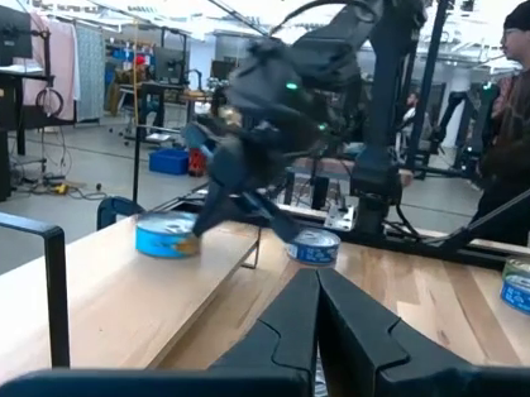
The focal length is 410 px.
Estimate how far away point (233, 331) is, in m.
0.44
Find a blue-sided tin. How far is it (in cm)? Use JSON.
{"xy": [166, 238], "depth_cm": 49.3}
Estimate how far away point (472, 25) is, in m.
3.04
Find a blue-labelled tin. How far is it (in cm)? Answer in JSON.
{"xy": [314, 245], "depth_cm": 63.3}
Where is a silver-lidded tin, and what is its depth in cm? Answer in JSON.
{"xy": [520, 264], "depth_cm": 64.7}
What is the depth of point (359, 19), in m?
0.50
